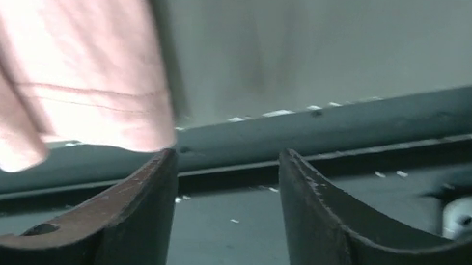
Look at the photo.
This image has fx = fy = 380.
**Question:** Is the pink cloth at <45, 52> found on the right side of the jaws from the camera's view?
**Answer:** No.

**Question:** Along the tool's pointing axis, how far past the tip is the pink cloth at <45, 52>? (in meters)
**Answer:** 0.035

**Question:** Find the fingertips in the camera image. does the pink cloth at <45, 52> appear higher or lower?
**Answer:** Higher.

